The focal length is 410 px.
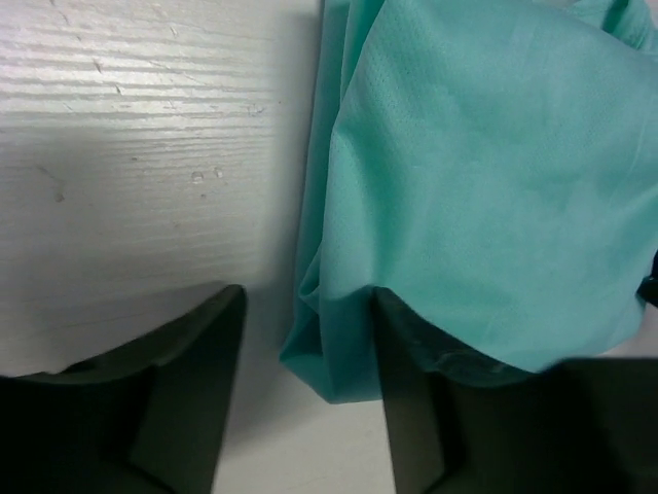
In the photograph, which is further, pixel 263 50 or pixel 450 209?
pixel 450 209

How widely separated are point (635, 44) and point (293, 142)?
222 mm

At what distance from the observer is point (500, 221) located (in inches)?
7.07

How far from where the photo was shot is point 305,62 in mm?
150

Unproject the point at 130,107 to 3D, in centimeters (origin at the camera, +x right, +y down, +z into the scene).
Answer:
(-5.9, -4.5, 12.5)

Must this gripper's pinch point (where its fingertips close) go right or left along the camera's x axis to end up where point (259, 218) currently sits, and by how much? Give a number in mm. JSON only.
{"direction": "left", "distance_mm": 18}

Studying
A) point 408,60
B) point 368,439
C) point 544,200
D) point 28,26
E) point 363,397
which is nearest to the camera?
point 28,26

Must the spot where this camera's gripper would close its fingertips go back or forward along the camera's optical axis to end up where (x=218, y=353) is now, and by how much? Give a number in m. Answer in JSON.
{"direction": "back", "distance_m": 0.031}

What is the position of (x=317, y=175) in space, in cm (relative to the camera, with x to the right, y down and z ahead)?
(-0.2, -2.9, 15.4)

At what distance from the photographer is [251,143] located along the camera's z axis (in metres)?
0.147

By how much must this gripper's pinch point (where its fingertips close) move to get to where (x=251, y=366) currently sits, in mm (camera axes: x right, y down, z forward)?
(-24, 32, 19)

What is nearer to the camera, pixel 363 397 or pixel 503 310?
pixel 363 397

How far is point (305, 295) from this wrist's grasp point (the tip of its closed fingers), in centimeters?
0.0

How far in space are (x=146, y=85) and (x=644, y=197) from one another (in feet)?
0.853

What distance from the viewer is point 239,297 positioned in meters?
0.144

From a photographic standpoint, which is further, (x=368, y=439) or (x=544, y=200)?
(x=368, y=439)

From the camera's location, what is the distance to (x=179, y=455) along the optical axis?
0.088 m

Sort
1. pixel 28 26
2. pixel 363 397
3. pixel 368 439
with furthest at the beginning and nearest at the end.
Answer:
pixel 368 439
pixel 363 397
pixel 28 26

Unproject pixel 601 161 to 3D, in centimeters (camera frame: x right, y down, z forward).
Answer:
(13.7, -4.4, 19.5)

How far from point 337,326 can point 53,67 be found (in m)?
0.118

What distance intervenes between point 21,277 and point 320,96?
0.115 metres

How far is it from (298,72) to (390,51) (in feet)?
0.122

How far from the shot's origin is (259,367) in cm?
17.0

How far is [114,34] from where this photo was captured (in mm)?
118

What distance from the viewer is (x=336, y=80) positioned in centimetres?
14.8

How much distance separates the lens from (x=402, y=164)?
0.464 feet

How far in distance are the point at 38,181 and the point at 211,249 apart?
5.6 centimetres
